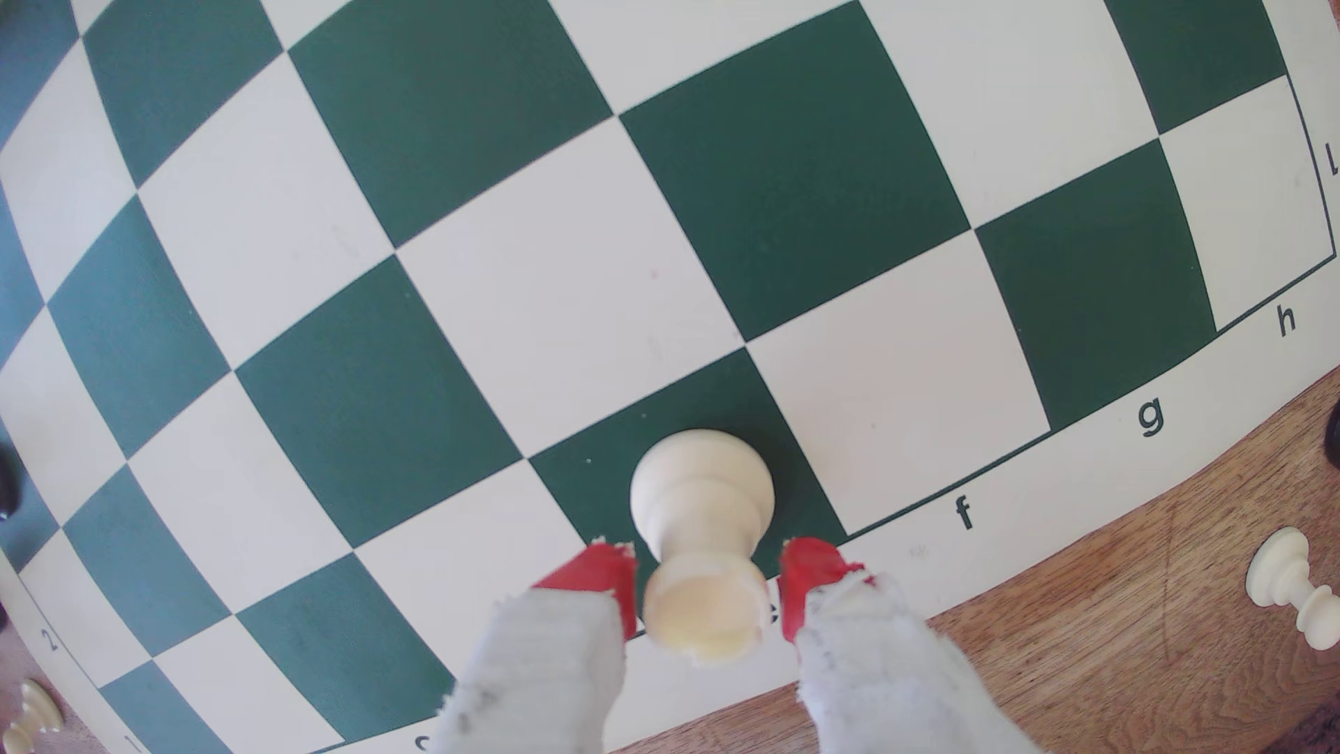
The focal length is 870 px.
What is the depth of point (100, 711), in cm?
15.0
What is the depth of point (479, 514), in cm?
12.8
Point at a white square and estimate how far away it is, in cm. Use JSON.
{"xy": [892, 428], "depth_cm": 12.4}
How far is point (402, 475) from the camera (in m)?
0.12
